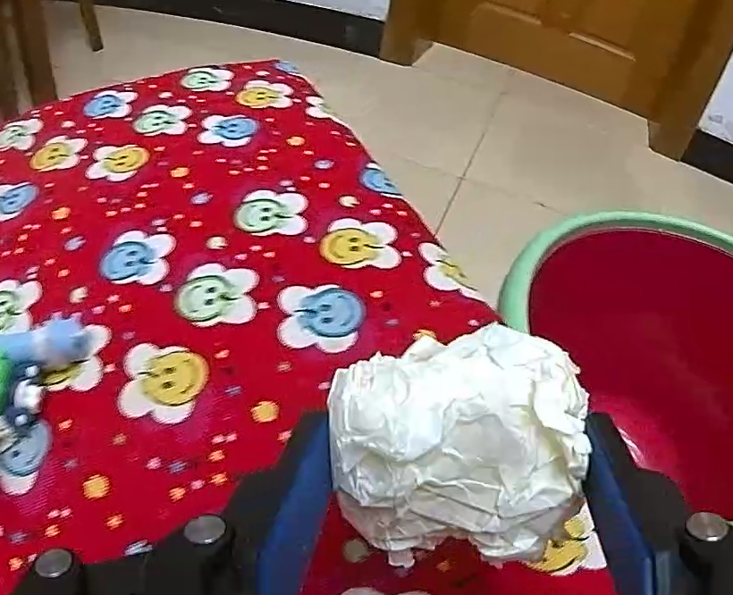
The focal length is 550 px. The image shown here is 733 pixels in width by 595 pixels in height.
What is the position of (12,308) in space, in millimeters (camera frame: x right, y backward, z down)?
(-172, -224, 6)

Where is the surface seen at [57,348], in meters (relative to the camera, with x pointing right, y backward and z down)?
(-0.127, -0.199, 0.021)

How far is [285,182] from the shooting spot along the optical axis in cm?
29.9

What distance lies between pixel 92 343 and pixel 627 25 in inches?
68.07

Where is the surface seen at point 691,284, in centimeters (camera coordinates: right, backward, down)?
(24.9, -37.2, -0.9)

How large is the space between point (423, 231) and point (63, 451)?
200 mm

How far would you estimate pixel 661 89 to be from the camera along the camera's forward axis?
149.4cm

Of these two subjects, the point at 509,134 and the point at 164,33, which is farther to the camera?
the point at 164,33

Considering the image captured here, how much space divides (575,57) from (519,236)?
2.731ft

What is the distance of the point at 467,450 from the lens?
105mm

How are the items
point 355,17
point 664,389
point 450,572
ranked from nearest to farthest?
1. point 450,572
2. point 664,389
3. point 355,17

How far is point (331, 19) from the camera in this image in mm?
1581

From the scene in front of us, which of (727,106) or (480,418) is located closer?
(480,418)

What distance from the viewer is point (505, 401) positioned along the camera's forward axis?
105 millimetres

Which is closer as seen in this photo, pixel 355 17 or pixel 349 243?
pixel 349 243

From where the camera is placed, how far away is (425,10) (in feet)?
5.02

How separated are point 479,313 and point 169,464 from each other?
0.488 feet

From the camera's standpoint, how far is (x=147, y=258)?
0.830 ft

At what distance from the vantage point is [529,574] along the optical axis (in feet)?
0.55

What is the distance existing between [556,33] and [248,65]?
1.49 metres

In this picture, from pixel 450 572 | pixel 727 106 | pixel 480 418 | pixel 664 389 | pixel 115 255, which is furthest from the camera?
pixel 727 106

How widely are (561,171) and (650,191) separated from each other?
258 millimetres

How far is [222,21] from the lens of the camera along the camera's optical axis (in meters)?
1.72
